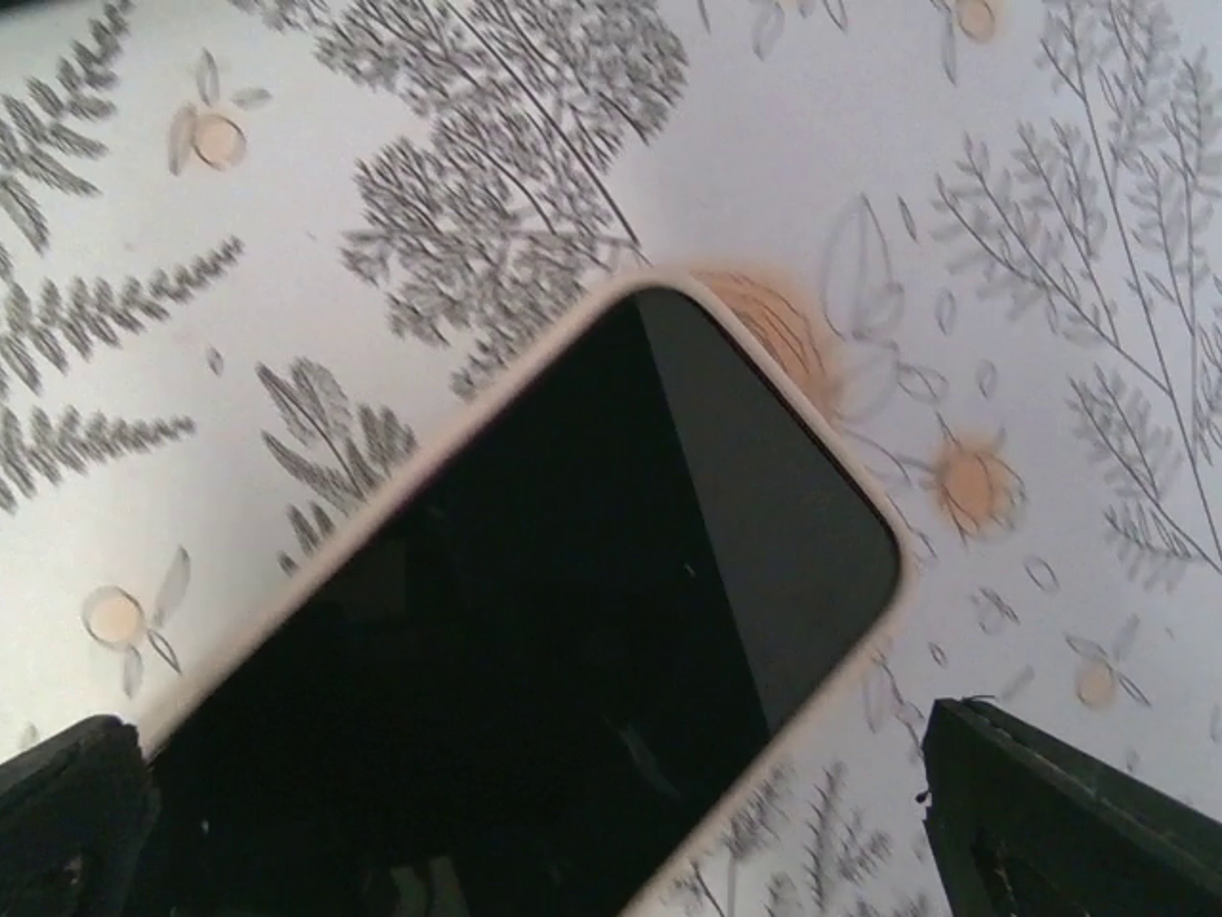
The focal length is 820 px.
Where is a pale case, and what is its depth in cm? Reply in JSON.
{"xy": [909, 570], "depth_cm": 13.6}
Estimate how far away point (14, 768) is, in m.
0.079
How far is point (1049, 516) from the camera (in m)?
0.158
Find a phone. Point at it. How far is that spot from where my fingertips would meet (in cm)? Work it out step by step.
Where the fingertips would meet: pixel (541, 757), depth ~ 9.5 cm
Phone: pixel (554, 633), depth ~ 12.3 cm
Ahead = object depth - fingertip depth = 12.3 - 9.5 = 2.8 cm
Right of the fingertips ~ 0.3 cm
Down from the fingertips ~ -0.9 cm
Total distance = sqrt(ahead**2 + right**2 + down**2) = sqrt(2.8**2 + 0.3**2 + (-0.9)**2) = 3.0 cm
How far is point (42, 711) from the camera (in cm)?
11.8
